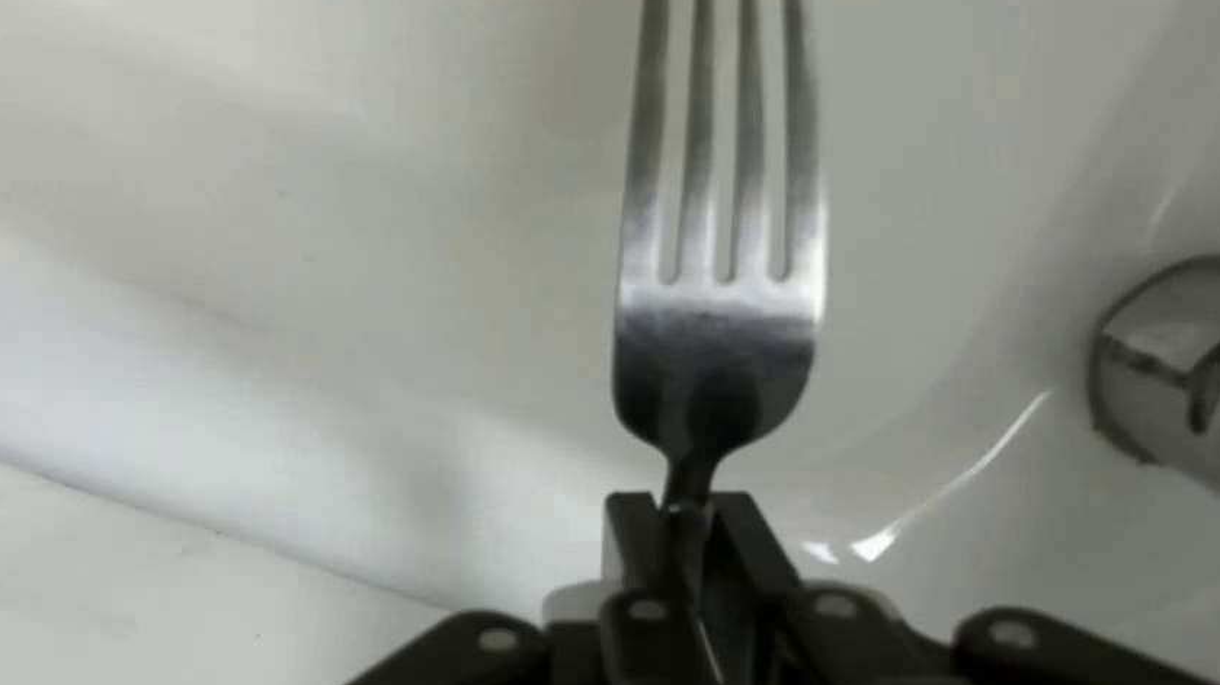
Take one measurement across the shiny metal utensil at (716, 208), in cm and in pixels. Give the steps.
Real size ≈ 2.5 cm
Edges: (624, 203), (824, 214)
Size in pixels = sqrt((824 - 624)^2 + (214 - 203)^2) = 200 px
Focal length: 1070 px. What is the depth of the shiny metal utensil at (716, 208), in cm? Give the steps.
Distance = focal length * real size / size in pixels = 1070 * 2.5 / 200 = 13.4 cm
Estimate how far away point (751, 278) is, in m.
0.135
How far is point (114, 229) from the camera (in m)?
0.210
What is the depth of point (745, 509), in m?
0.160
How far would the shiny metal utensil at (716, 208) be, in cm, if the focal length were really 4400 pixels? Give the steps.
Distance = focal length * real size / size in pixels = 4400 * 2.5 / 200 = 55.0 cm
